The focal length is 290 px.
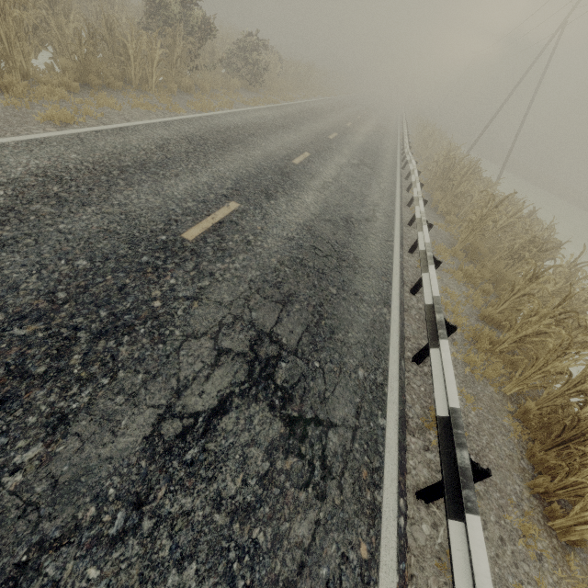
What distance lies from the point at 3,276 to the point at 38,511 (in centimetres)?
235

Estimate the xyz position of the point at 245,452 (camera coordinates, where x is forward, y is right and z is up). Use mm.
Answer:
(2652, -435, -1430)

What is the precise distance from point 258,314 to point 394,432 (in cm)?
219

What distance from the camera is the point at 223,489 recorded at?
239 cm

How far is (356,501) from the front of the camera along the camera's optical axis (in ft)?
8.99

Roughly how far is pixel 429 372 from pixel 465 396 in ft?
1.95

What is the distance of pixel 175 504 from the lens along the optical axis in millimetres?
2205

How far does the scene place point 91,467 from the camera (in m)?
2.17

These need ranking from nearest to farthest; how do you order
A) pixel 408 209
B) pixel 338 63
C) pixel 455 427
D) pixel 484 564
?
1. pixel 484 564
2. pixel 455 427
3. pixel 408 209
4. pixel 338 63

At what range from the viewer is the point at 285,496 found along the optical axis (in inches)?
99.5

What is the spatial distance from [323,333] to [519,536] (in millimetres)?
3090

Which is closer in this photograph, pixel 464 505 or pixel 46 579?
pixel 46 579

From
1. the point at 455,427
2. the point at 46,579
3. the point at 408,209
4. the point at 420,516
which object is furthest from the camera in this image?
the point at 408,209

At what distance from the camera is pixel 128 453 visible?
231 centimetres

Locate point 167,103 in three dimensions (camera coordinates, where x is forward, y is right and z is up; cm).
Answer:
(981, -422, 636)

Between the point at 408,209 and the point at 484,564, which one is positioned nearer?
the point at 484,564

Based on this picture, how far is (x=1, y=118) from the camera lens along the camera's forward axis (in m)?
5.68

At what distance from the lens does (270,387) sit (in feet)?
10.6

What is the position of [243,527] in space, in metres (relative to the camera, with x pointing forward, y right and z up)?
(2.26, -0.39, -1.80)

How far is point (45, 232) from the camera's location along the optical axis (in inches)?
143

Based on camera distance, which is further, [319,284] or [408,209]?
[408,209]

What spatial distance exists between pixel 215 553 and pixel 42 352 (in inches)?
86.6
